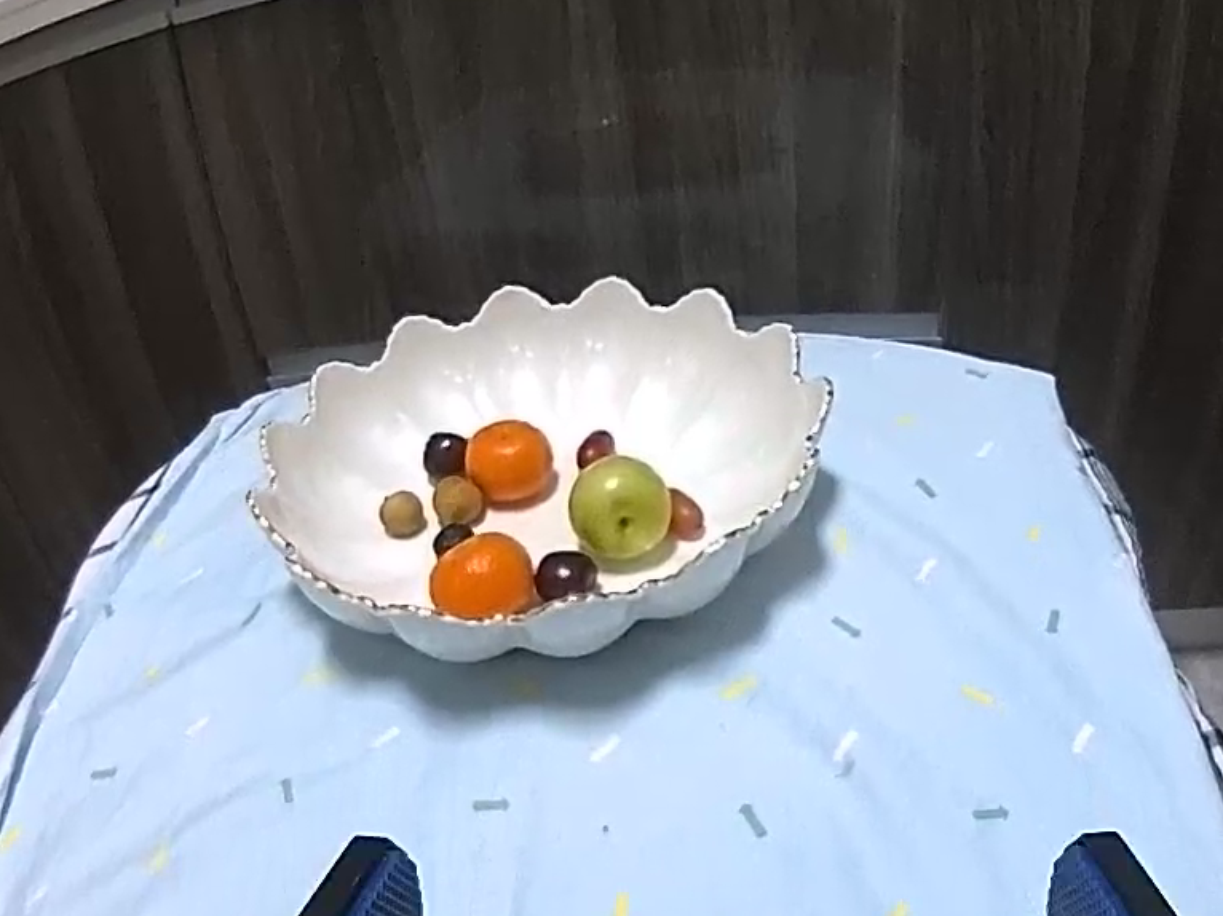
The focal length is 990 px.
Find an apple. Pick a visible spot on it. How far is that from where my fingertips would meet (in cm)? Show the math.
Where the fingertips would meet: pixel (741, 853), depth ~ 12.9 cm
Apple: pixel (620, 508), depth ~ 44.4 cm
Forward = object depth - fingertip depth = 44.4 - 12.9 = 31.5 cm
Right of the fingertips ~ -5.2 cm
Down from the fingertips ~ -7.0 cm
Distance = sqrt(forward**2 + right**2 + down**2) = sqrt(31.5**2 + (-5.2)**2 + (-7.0)**2) = 32.7 cm
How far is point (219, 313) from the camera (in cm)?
75.1
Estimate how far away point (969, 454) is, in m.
0.528
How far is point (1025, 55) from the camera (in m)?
0.617
